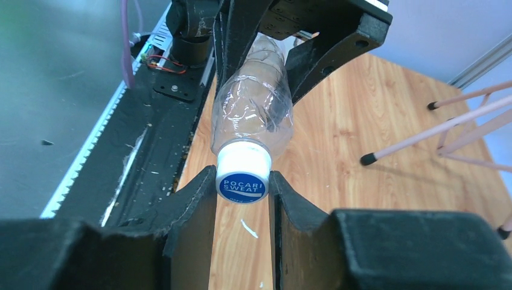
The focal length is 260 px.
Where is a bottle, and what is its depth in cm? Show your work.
Position in the image: (251, 114)
Endpoints: (212, 117), (292, 120)
Size in the image = √((292 - 212)² + (120 - 117)²) = 80 px
Physical size ≈ 5.3 cm
Distance from the camera = focal length × physical size / size in the image = 260 × 5.3 / 80 = 17.2 cm
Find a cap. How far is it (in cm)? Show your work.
Position in the image: (244, 159)
Endpoints: (241, 203), (245, 141)
Size in the image = √((245 - 241)² + (203 - 141)²) = 62 px
Physical size ≈ 3.4 cm
Distance from the camera = focal length × physical size / size in the image = 260 × 3.4 / 62 = 14.3 cm
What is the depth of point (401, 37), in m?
0.702
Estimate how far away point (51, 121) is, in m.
0.353
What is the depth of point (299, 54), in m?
0.206
